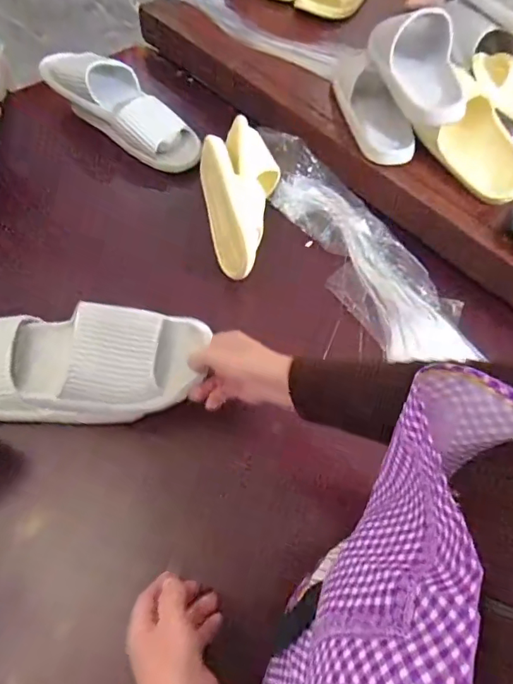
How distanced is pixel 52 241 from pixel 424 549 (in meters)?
0.66

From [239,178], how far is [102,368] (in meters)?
0.33

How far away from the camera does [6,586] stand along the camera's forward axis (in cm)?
49.9

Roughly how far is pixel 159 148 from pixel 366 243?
377mm

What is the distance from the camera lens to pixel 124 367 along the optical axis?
0.55m

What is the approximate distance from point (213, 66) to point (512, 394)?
843 millimetres

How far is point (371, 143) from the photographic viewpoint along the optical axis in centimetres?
70.9

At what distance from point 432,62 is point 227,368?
554 millimetres

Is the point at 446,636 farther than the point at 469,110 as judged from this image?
No

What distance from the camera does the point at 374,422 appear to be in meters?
0.46

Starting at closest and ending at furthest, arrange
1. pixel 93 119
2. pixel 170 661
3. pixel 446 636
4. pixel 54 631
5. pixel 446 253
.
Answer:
1. pixel 446 636
2. pixel 170 661
3. pixel 54 631
4. pixel 446 253
5. pixel 93 119

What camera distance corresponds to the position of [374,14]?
883 mm

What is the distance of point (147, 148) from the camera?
30.76 inches

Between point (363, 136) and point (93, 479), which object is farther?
point (363, 136)

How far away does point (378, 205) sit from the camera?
2.526 feet

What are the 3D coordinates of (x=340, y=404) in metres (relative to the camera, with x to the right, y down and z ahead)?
(0.083, 0.062, 0.467)

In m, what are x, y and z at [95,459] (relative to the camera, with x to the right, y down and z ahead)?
(-0.201, 0.147, 0.591)

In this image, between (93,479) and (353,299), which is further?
(353,299)

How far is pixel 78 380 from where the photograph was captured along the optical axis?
0.53m

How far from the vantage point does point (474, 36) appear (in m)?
0.71

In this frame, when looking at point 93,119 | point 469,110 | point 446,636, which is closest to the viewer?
point 446,636

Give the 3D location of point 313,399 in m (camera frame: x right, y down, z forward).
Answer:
(0.057, 0.058, 0.474)

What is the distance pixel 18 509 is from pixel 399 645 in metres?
0.48
